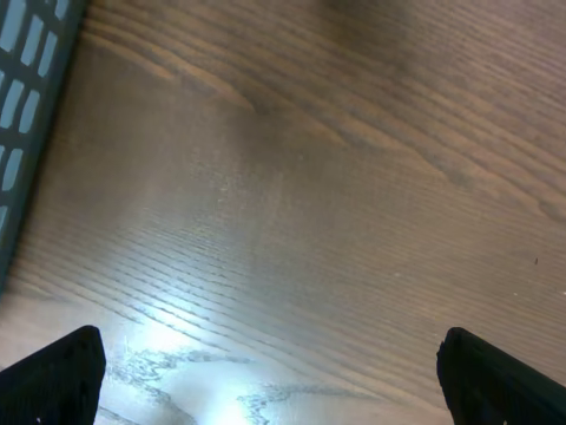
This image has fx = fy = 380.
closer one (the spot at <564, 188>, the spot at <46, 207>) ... spot at <46, 207>
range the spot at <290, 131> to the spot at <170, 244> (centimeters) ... 12.6
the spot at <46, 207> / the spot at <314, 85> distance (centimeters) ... 22.2
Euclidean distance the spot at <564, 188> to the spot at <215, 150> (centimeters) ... 28.5
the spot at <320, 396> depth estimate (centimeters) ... 30.4
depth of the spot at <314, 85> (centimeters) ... 29.7
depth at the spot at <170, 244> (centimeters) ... 28.9
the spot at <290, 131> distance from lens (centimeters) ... 29.6
